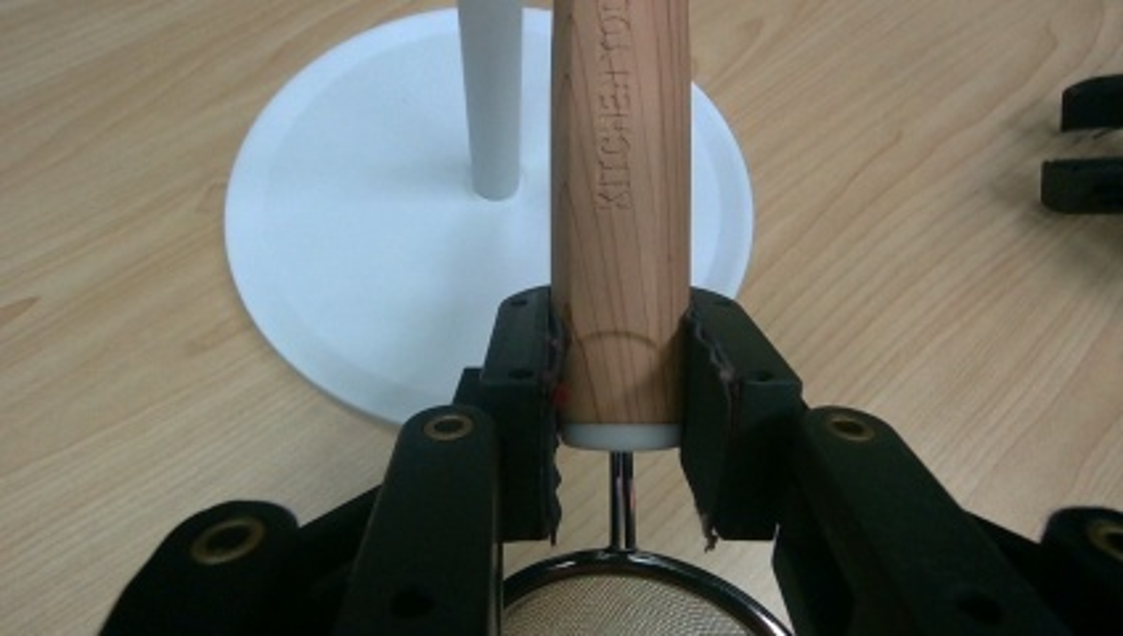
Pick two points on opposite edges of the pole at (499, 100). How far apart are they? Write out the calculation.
Actual size: about 1.8 cm
Endpoints: (467, 100), (520, 100)
Apparent size = 520 - 467 = 53 px
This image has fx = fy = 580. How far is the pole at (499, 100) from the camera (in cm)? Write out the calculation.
Depth = focal length * actual size / apparent size = 580 * 1.8 / 53 = 19.7 cm
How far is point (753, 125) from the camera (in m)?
0.271
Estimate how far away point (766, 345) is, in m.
0.086
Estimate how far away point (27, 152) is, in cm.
23.5
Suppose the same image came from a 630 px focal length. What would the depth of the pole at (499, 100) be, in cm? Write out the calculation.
Depth = focal length * actual size / apparent size = 630 * 1.8 / 53 = 21.4 cm
